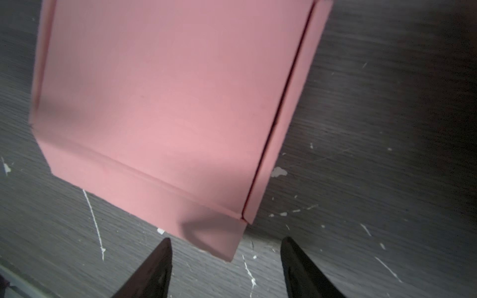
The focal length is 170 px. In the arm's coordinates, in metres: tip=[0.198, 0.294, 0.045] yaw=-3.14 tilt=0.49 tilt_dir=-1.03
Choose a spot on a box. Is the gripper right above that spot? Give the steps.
Box: pixel (166, 89)
Going straight down, the gripper lands at: (225, 245)
Gap right in the picture ≈ -0.028 m
Gap up in the picture ≈ 0.080 m
Picture right, in the arm's axes = (cos(yaw), sin(yaw)) = (cos(-3.14), sin(-3.14)) = (-1.000, -0.002)
Picture up, in the arm's axes = (-sin(yaw), cos(yaw)) = (0.002, -1.000)
Move = gap right × picture right + gap up × picture up = -0.028 × (-1.000, -0.002) + 0.080 × (0.002, -1.000) = (0.028, -0.080) m
Goal = tip + move = (0.198, 0.294) + (0.028, -0.080) = (0.226, 0.214) m
Length of the move = √(0.028² + (-0.080)²) = 0.085 m
Lined up (within 0.02 m)? 0.085 ≥ 0.02, so no
